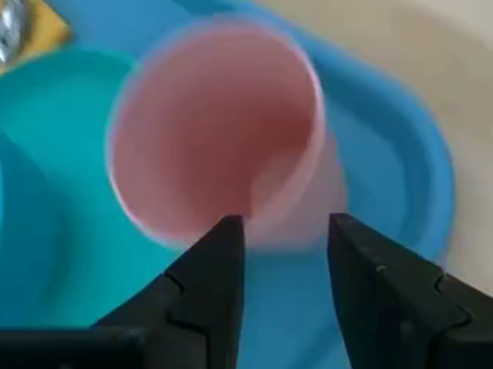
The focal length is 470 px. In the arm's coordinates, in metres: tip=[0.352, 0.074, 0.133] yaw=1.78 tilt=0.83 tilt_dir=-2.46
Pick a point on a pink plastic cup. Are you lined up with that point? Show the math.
Pink plastic cup: pixel (223, 136)
Where the gripper would land if it went straight down: (389, 282)
Offset right in the image ~ -0.057 m
Offset up in the image ~ 0.061 m
Image right, in the arm's axes = (cos(yaw), sin(yaw)) = (cos(1.78), sin(1.78)) = (-0.208, 0.978)
Image up, in the arm's axes = (-sin(yaw), cos(yaw)) = (-0.978, -0.208)
Move = offset right * image right + offset up * image up = -0.057 * (-0.208, 0.978) + 0.061 * (-0.978, -0.208) = (-0.048, -0.068) m
New position = tip + move = (0.352, 0.074) + (-0.048, -0.068) = (0.304, 0.006) m
Length of the move = sqrt((-0.048)**2 + (-0.068)**2) = 0.083 m
Lined up (within 0.02 m)? 0.083 >= 0.02, so no
